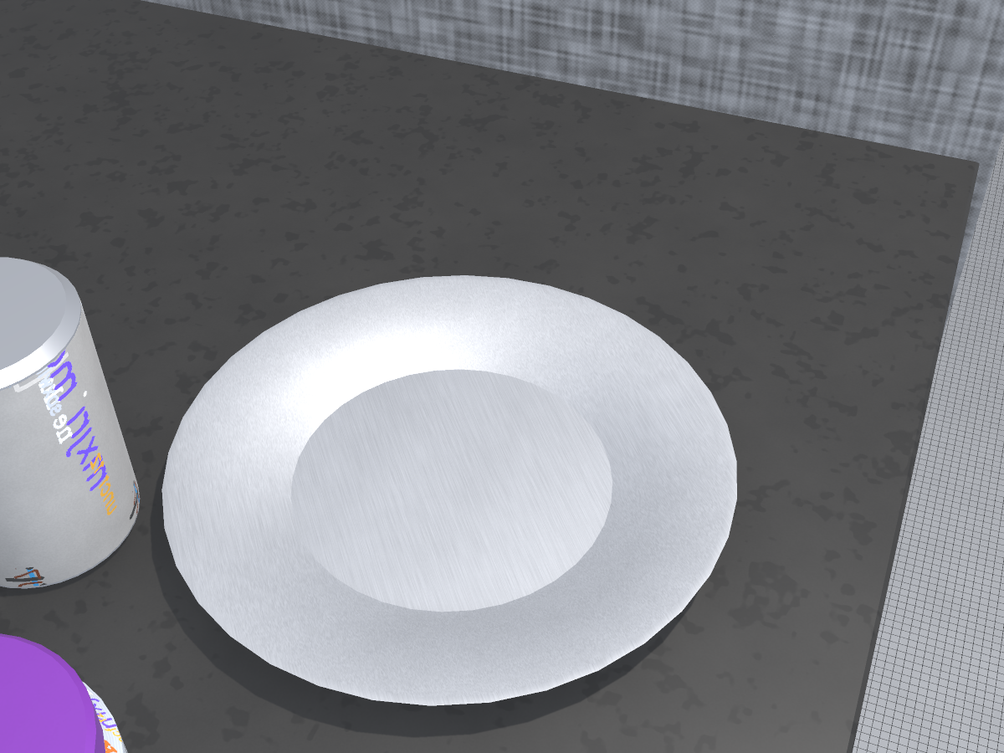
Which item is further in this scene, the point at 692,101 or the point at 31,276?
the point at 692,101

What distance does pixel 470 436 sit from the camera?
1.815ft

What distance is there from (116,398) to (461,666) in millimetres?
217

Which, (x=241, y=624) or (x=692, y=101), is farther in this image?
(x=692, y=101)

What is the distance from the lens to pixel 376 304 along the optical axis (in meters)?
0.598

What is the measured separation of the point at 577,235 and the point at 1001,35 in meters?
0.265

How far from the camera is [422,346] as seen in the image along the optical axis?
0.588m

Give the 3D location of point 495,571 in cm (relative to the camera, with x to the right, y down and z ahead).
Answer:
(-0.2, 7.5, 50.1)

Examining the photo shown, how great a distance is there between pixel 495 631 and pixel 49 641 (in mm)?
167

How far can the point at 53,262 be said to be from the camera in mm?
648

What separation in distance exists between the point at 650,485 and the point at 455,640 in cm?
10.7

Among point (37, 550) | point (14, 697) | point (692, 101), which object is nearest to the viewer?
point (14, 697)

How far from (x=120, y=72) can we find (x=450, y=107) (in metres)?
0.203

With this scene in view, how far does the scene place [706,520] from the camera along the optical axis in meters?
0.503

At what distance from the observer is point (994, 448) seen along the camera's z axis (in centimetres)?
151.8

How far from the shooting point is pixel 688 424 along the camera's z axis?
541 mm

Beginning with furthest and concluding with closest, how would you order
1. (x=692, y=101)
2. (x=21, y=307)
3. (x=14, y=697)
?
(x=692, y=101) > (x=21, y=307) > (x=14, y=697)

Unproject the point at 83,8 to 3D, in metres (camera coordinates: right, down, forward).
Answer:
(-0.269, -0.236, 0.835)

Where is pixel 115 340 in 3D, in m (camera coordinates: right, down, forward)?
(-0.180, -0.017, 0.606)

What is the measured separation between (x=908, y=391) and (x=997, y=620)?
87.3cm

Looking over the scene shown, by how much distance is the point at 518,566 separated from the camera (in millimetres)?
503

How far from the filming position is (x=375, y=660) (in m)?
0.461

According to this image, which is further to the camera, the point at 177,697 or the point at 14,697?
the point at 177,697
